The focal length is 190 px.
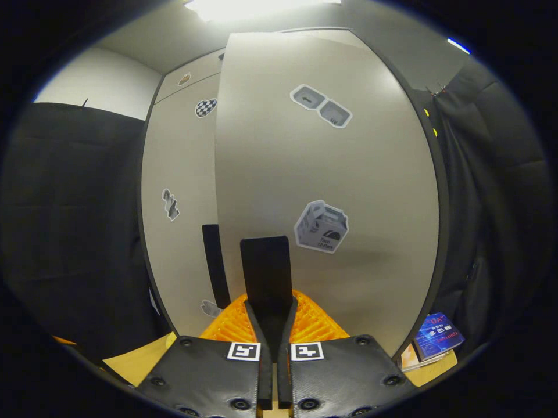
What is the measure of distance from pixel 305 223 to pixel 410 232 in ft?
0.32

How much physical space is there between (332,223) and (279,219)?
0.04m

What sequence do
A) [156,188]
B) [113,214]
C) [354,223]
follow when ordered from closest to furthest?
[354,223], [156,188], [113,214]

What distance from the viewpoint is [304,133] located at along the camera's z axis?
0.15 metres

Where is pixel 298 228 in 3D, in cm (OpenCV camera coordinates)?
(1.6, 1.8, 15.0)

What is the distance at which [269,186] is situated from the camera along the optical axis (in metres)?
0.15

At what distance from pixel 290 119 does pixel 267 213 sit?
9.6cm

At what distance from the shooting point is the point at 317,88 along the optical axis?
0.14 meters

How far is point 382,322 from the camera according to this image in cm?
13.7

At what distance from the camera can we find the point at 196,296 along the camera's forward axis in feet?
0.74

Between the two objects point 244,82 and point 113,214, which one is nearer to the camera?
point 244,82

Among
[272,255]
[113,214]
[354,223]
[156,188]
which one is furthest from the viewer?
[113,214]

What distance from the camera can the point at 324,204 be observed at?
14.7 cm

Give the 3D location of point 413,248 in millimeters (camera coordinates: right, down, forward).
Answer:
(121, 39, 132)

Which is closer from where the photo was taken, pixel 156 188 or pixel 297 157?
pixel 297 157

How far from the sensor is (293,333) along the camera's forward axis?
77 mm

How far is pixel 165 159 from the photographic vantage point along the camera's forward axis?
23.8cm

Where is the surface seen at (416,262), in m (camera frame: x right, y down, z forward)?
(0.127, 0.055, 0.131)

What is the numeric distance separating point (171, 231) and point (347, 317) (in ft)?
0.82

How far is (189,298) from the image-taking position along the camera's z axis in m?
0.23

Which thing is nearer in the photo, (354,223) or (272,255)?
(272,255)

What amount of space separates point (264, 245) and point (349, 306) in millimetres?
110

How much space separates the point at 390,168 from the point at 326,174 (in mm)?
58
